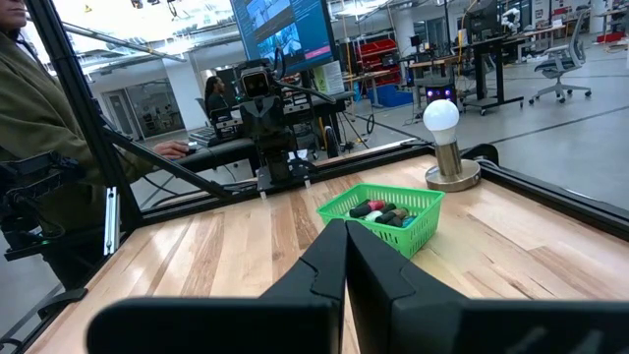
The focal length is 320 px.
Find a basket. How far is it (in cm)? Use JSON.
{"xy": [414, 235], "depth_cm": 40.1}
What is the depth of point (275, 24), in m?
1.197
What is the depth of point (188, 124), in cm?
440.7
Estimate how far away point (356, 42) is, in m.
4.626
